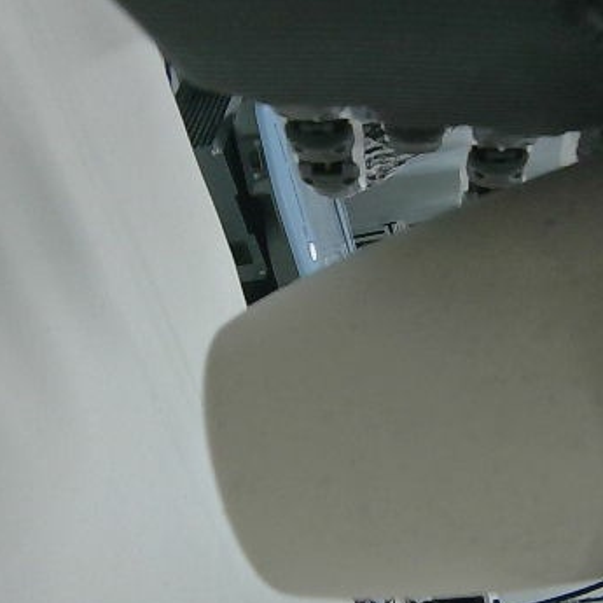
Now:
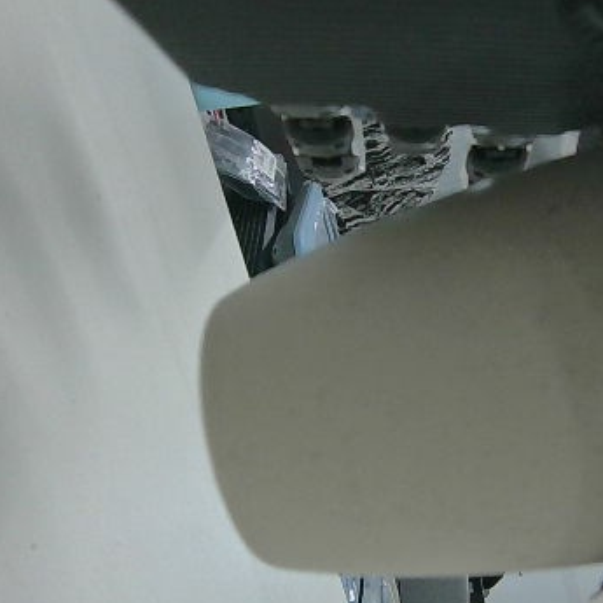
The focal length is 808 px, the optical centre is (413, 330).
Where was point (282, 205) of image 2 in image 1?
hidden
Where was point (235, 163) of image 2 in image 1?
hidden
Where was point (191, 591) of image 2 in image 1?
[35, 373]
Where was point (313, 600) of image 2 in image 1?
hidden
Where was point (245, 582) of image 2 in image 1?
[136, 401]
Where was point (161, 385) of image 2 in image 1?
[5, 137]
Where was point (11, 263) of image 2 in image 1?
out of view
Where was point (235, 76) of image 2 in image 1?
on the gripper
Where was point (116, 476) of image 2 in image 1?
out of view
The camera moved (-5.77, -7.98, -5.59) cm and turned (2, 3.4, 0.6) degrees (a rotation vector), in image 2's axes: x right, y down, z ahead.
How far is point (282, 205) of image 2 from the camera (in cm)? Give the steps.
In image 1: hidden, so can't triangulate
Depth by eye ≈ 73.2 cm
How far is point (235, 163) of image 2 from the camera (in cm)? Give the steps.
In image 1: hidden, so can't triangulate
Depth by eye ≈ 67.6 cm
